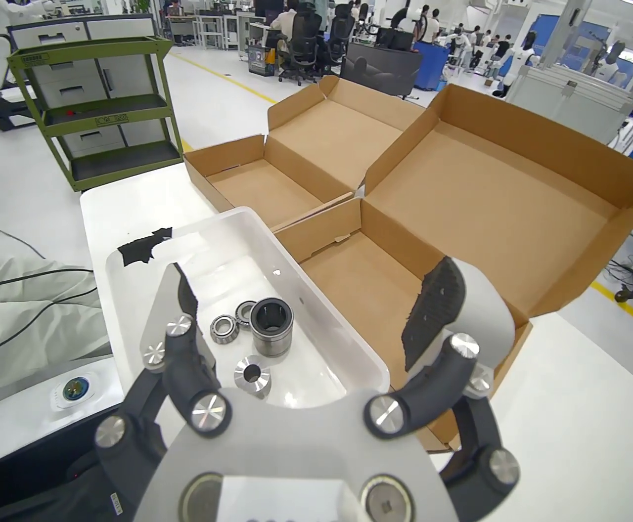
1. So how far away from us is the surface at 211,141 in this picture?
approx. 1.89m
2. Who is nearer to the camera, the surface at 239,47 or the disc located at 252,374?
the disc located at 252,374
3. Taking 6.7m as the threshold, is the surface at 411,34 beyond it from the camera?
no
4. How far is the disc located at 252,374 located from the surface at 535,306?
approx. 0.36m
